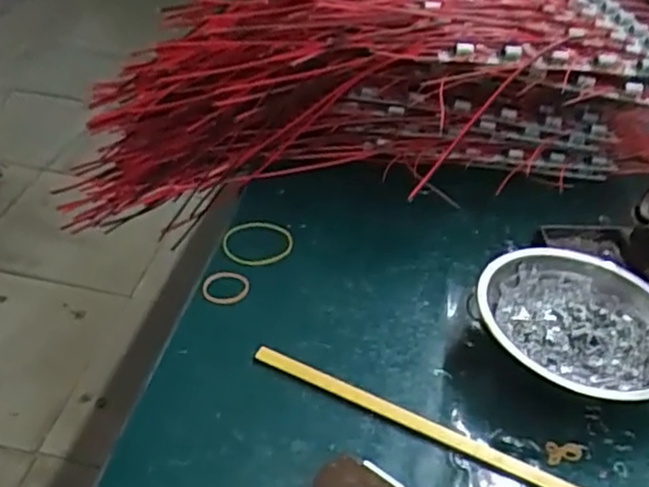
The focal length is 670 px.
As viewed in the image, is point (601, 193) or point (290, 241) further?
point (601, 193)

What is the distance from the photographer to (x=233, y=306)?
44.7cm

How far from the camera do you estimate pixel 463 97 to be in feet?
1.78

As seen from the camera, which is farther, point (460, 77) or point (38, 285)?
point (38, 285)

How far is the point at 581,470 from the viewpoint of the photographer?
370 millimetres

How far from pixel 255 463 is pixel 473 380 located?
142mm

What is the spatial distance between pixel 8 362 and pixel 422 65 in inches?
46.32

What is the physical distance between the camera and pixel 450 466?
1.198ft

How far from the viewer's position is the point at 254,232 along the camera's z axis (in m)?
0.50

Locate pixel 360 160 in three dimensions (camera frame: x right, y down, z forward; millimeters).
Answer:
(32, -73, 592)

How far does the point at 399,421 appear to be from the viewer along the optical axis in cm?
38.3

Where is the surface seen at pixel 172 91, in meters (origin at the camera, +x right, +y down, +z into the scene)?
(-0.132, -0.132, 0.588)

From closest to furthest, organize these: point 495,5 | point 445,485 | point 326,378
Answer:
point 445,485, point 326,378, point 495,5

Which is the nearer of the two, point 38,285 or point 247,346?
point 247,346

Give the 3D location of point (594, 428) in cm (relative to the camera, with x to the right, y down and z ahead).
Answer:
(15.6, 10.7, 39.2)

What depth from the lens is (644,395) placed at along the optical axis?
370mm

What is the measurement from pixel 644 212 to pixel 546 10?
0.632 feet

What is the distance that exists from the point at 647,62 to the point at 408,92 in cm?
19.0

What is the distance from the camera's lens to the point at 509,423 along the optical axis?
1.270 feet

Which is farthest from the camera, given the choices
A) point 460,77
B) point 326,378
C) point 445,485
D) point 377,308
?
point 460,77

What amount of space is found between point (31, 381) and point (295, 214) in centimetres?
100.4

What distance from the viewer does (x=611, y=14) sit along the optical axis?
0.61m

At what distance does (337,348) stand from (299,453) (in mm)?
79
